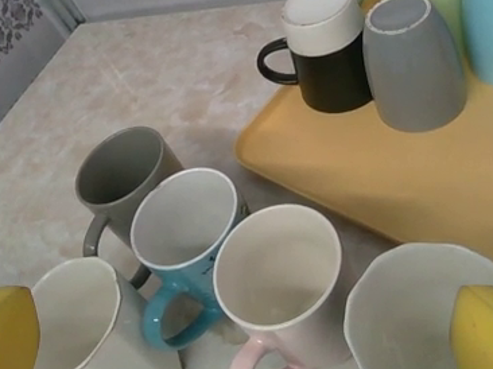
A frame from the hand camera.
Question: To separate the grey mug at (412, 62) from the gripper, is it good advice to move the grey mug toward the camera image's left?
1) yes 2) no
Answer: 2

Question: From the camera's view, if a tape measure were pulled out from the gripper to reach the grey mug, which way would it extend, right or left?
1) left 2) right
Answer: 2

